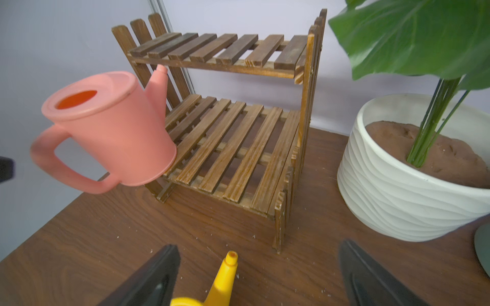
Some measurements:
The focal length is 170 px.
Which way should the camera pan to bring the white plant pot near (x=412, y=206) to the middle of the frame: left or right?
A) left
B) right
B
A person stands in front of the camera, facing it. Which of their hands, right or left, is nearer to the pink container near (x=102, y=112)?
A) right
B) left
A
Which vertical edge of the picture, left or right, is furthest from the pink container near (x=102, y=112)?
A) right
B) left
A
